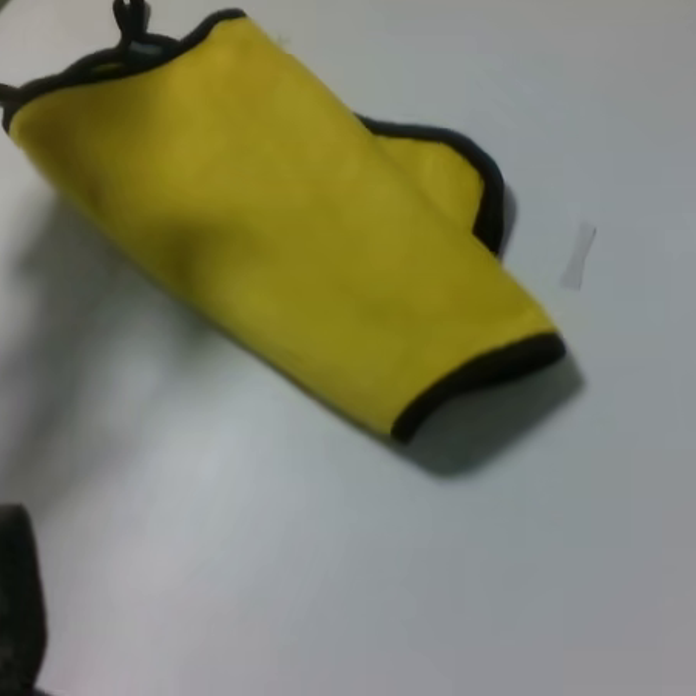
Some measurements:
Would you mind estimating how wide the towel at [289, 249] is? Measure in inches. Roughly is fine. Around 5 in across.
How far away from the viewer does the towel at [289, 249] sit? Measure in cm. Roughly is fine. About 45 cm from the camera.
